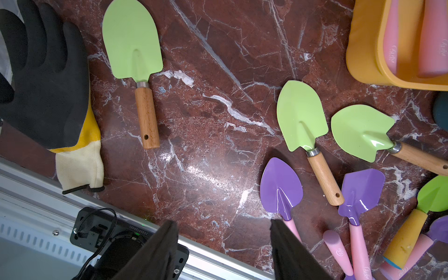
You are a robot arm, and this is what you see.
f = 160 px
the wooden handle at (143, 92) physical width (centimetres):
2.1
